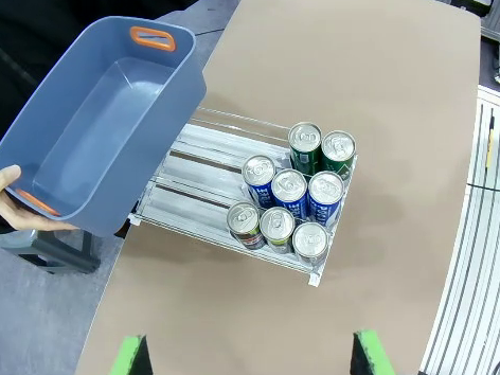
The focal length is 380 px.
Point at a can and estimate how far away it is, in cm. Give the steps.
Position in the image: (244, 214)
Opposite edges: (229, 229), (258, 223)
Apparent size = sqrt((258 - 229)**2 + (229 - 223)**2) = 30 px
Actual size ~ 4.4 cm
Distance = focal length * actual size / apparent size = 380 * 4.4 / 30 = 55.7 cm
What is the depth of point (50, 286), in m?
1.695
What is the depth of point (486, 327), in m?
0.693
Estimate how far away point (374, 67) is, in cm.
74.0
